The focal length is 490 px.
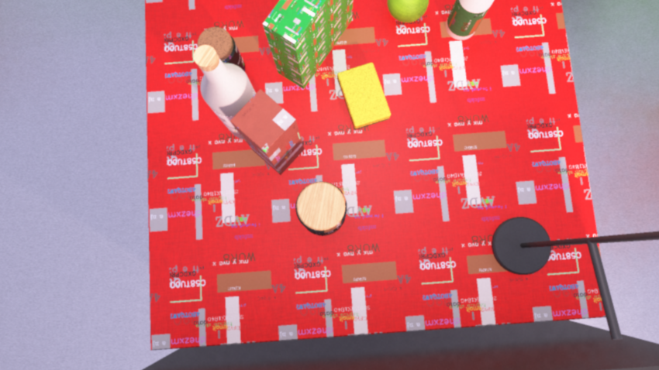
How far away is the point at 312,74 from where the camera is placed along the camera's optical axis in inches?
37.17

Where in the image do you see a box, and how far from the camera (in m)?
(306,30), 0.760 m

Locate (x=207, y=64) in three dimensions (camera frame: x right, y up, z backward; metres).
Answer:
(-0.160, 0.158, -0.641)

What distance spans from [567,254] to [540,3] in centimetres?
49.2

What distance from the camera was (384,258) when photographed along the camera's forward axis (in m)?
0.897

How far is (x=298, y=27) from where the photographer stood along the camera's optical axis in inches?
29.57

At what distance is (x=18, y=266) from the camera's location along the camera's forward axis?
1.765m

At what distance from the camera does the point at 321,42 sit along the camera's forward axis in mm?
868

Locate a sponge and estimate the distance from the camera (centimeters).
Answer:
(364, 96), 91.4 centimeters

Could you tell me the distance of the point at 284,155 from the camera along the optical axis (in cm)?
83.5

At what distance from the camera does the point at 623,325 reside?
1702 mm

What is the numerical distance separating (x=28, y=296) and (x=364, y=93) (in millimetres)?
1523

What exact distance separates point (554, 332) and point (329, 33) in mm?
699

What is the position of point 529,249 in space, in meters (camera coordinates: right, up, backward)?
(0.361, -0.117, -0.882)

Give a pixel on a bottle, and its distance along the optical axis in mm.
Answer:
[222,86], 709 mm

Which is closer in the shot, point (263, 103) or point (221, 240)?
point (263, 103)

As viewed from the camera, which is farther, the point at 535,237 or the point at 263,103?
the point at 535,237

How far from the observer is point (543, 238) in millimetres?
884

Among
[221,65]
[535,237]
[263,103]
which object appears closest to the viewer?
[221,65]

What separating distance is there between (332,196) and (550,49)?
537 millimetres
